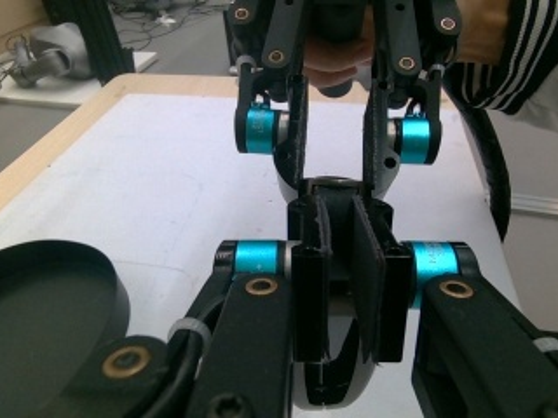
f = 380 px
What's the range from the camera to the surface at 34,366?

around 28.3 cm

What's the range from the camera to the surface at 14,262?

around 33.8 cm

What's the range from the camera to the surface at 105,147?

around 49.7 cm

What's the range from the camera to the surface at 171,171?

around 45.1 cm

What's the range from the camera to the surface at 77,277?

around 33.9 cm

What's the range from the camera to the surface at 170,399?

around 4.9 cm

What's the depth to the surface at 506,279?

around 31.1 cm

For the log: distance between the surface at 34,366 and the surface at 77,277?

around 7.8 cm

